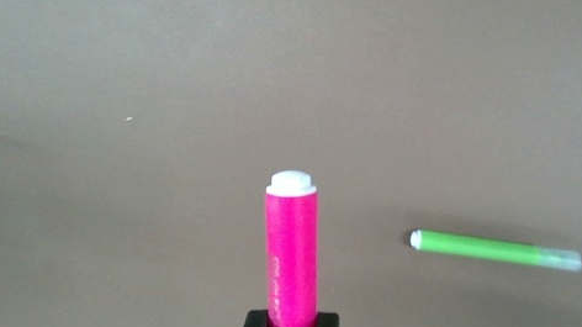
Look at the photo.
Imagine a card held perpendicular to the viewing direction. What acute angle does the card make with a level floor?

10°.

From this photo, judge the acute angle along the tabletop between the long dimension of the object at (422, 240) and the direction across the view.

7°.

